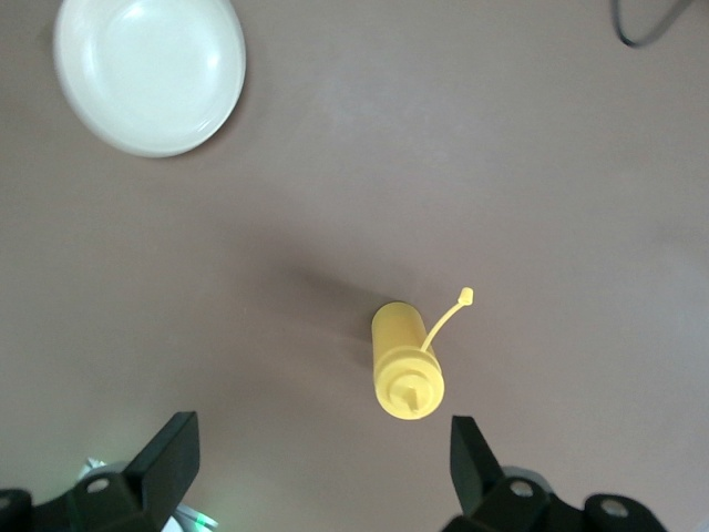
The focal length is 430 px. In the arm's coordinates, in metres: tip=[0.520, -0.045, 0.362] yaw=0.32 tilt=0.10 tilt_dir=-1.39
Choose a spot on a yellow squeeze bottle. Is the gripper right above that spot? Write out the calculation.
Yellow squeeze bottle: at (410, 387)
Spot straight below the gripper: (349, 254)
Error right in the image ≈ 0.056 m
Error up in the image ≈ -0.086 m
Image right, in the arm's axes = (cos(yaw), sin(yaw)) = (cos(0.32), sin(0.32)) = (0.949, 0.315)
Image up, in the arm's axes = (-sin(yaw), cos(yaw)) = (-0.315, 0.949)
Move = error right * image right + error up * image up = 0.056 * (0.949, 0.315) + (-0.086) * (-0.315, 0.949) = (0.080, -0.064) m
Goal = tip + move = (0.520, -0.045) + (0.080, -0.064) = (0.600, -0.109) m
Distance to move = sqrt(0.080^2 + (-0.064)^2) = 0.102 m
Lined up (within 0.02 m)? 0.102 >= 0.02, so no
